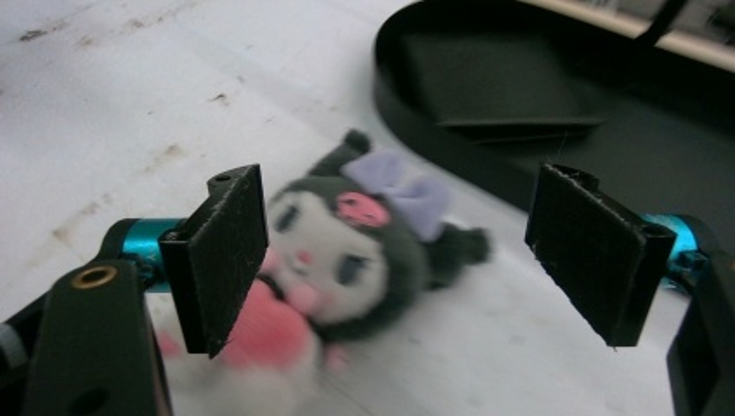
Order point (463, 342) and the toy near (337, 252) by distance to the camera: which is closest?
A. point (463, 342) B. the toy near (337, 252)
B. the toy near (337, 252)

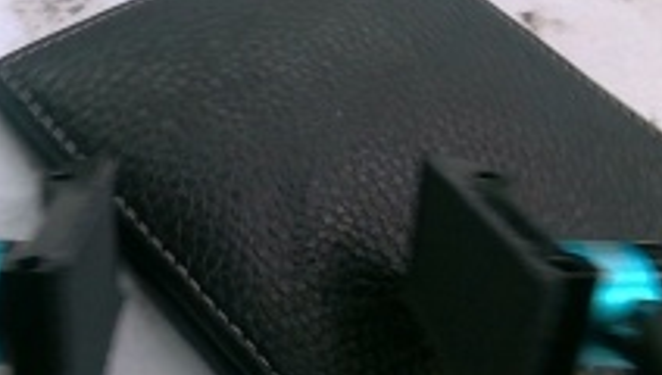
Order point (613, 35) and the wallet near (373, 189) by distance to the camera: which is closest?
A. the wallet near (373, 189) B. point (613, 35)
A. the wallet near (373, 189)

